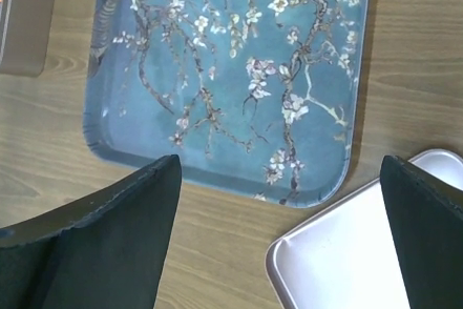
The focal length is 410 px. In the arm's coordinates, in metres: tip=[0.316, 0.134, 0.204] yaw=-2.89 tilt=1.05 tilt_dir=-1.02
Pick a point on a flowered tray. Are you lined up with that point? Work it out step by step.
Flowered tray: pixel (226, 55)
Going straight down, the gripper lands at: (392, 146)
Offset right in the picture ~ -0.149 m
Offset up in the picture ~ 0.086 m
Picture right, in the arm's axes = (cos(yaw), sin(yaw)) = (cos(-2.89), sin(-2.89)) = (-0.969, -0.249)
Picture up, in the arm's axes = (-sin(yaw), cos(yaw)) = (0.249, -0.969)
Move = offset right * picture right + offset up * picture up = -0.149 * (-0.969, -0.249) + 0.086 * (0.249, -0.969) = (0.166, -0.046) m
Goal = tip + move = (0.316, 0.134) + (0.166, -0.046) = (0.482, 0.088) m
Distance to move = sqrt(0.166**2 + (-0.046)**2) = 0.172 m
Lined up (within 0.02 m)? 0.172 >= 0.02, so no
